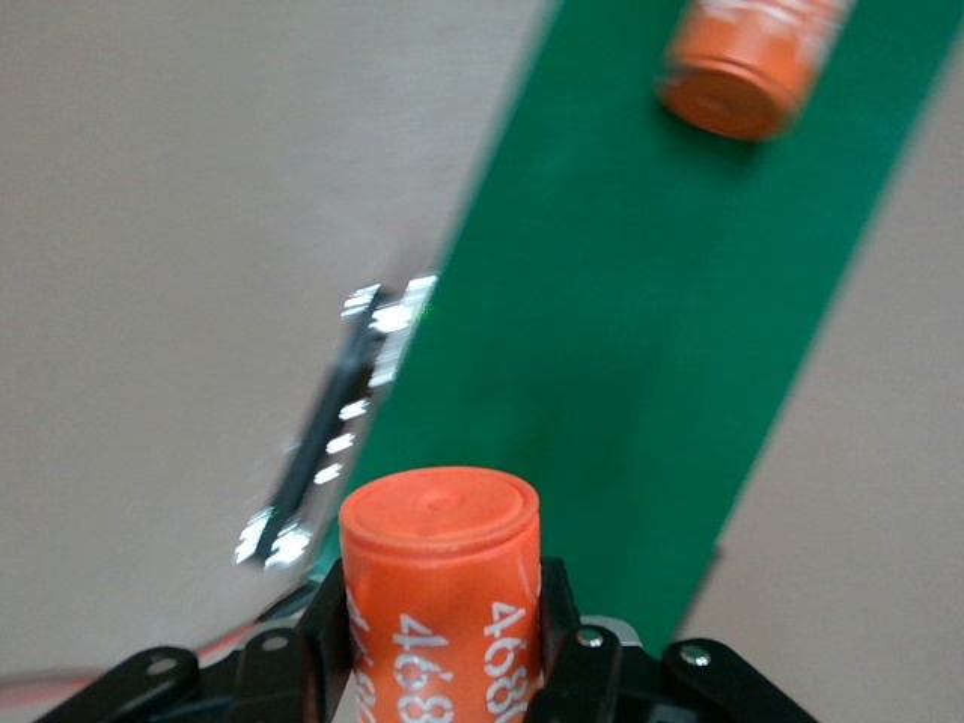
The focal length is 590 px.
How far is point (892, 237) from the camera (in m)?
0.30
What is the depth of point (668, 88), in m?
0.21
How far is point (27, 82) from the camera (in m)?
0.27
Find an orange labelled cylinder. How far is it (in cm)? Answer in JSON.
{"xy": [440, 579], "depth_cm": 11.5}
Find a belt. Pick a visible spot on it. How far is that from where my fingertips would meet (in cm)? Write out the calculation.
Where the fingertips would meet: pixel (450, 588), depth: about 16.4 cm
Belt: pixel (633, 333), depth: about 22.4 cm
Ahead = object depth - fingertip depth = 22.4 - 16.4 = 6.0 cm
Right of the fingertips: about 6.7 cm
Down from the fingertips: about -7.5 cm
Total distance = sqrt(ahead^2 + right^2 + down^2) = sqrt(6.0^2 + 6.7^2 + (-7.5)^2) = 11.7 cm
